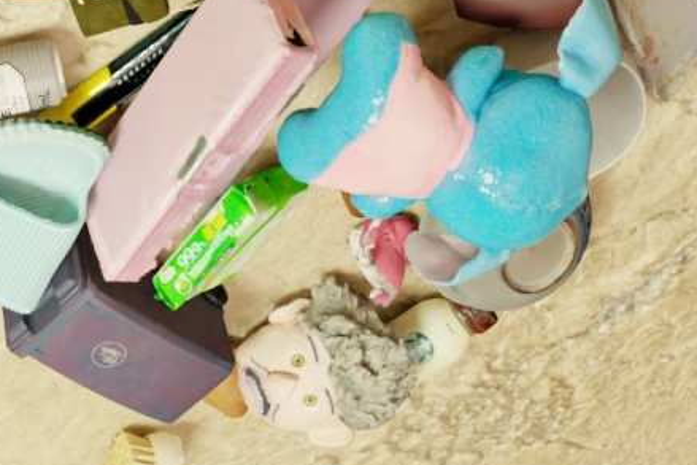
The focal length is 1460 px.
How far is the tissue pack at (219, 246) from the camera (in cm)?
103.0
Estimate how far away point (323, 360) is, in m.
1.10
